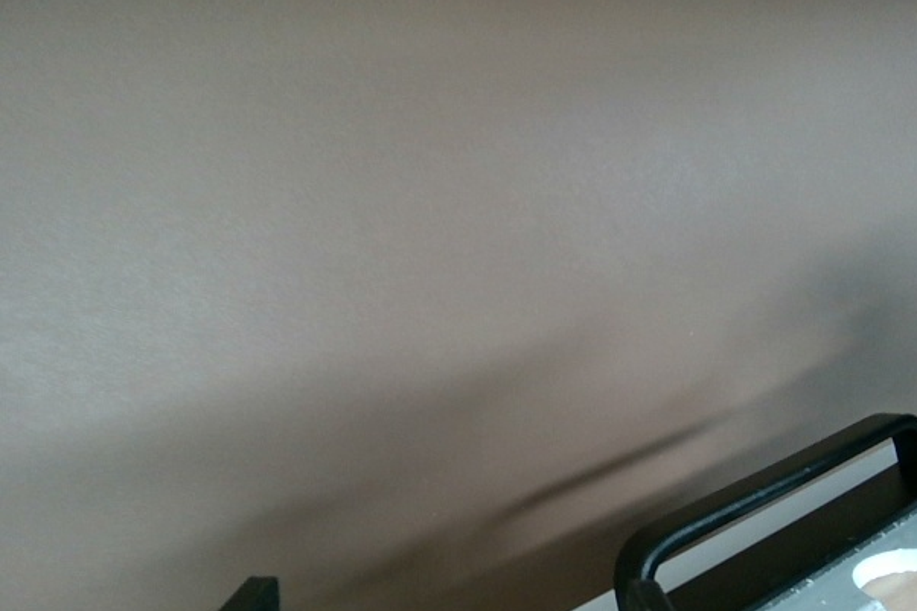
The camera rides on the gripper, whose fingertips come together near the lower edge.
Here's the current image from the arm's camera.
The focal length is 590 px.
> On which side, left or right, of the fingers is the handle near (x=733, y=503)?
right
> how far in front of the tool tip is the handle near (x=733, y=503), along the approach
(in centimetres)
6.0 centimetres
